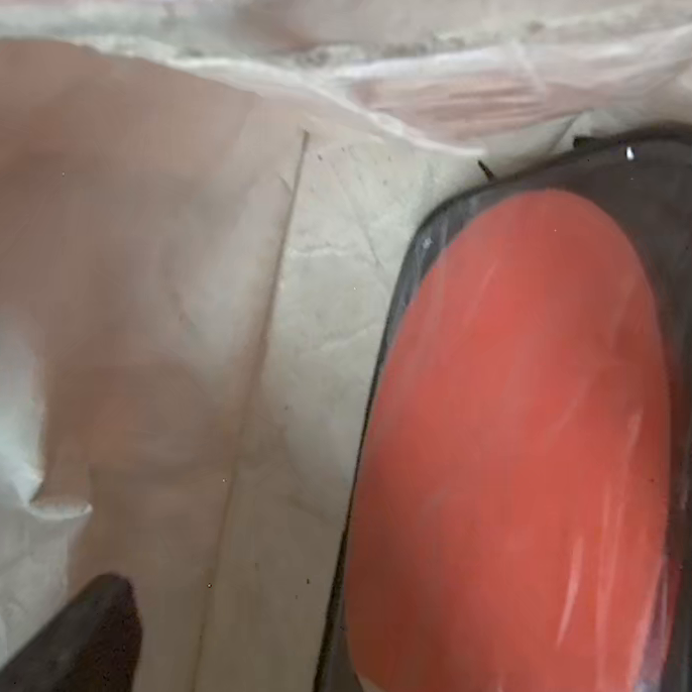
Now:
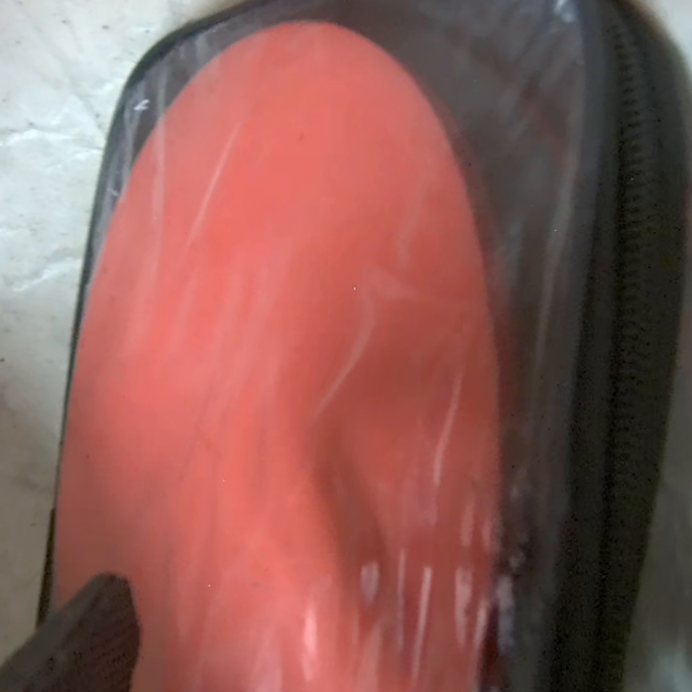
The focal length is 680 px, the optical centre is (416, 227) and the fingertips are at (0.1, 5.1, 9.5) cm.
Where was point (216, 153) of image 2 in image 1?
[483, 272]
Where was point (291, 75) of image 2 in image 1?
[537, 223]
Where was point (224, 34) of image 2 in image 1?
[491, 196]
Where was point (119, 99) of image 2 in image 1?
[411, 233]
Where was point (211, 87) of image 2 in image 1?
[481, 229]
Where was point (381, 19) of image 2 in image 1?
[600, 189]
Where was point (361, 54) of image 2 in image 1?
[586, 211]
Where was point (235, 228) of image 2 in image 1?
[495, 321]
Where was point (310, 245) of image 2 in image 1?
[547, 332]
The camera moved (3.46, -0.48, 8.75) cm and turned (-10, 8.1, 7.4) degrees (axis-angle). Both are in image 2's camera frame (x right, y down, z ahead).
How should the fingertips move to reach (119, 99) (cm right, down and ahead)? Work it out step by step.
In image 1: (411, 233)
Lens distortion: small
With the camera's turn undone = (411, 233) rotated by (10, -8.1, -7.4) degrees = (306, 120)
Disparity in x = 306 - 119 = 187 px
Pixels from centre = 306 - 416 = -110 px
Depth = (focal length × move right - pixels from centre × move ahead) / disparity = (680 × 3.46 - (-110) × 8.75) / 187 = (2352.8 - (-962.5)) / 187 = 3315.3 / 187 = 17.7 cm
Right of the camera ≈ -7.7 cm
Down from the camera ≈ -3.1 cm
Offset = (right, down, depth) - fingertips = (-7.7, -3.1, 17.7) - (0.1, 5.1, 9.5) = (-7.8, -8.2, 8.2) cm
Would closing now pinch that exact spot? no
